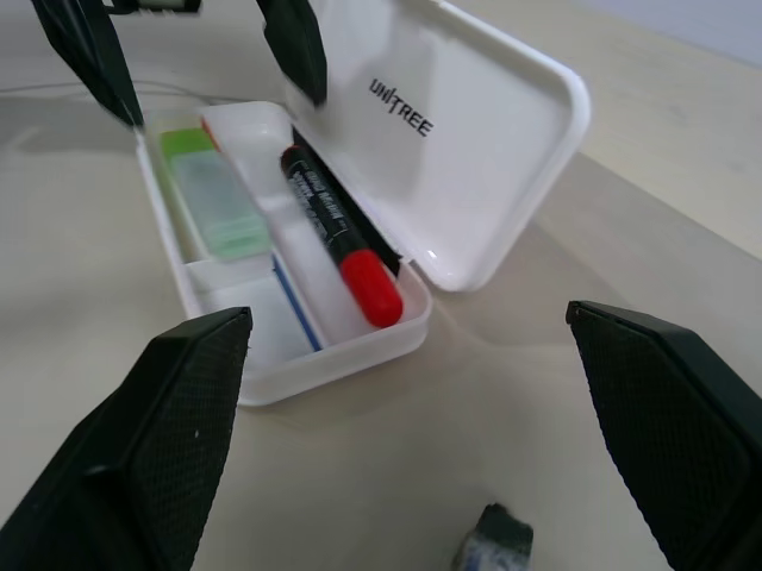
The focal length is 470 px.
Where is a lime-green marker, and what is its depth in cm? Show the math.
Location: (229, 220)
Edges: (187, 207), (238, 181)
Size in the image = sqrt((238 - 187)**2 + (207 - 181)**2) = 57 px
Physical size ~ 2.6 cm
Distance = focal length * physical size / size in the image = 470 * 2.6 / 57 = 21.4 cm
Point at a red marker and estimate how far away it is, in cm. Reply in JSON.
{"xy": [366, 278], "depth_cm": 18.5}
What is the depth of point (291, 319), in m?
0.189
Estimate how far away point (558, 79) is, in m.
0.144
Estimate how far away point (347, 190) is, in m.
0.226
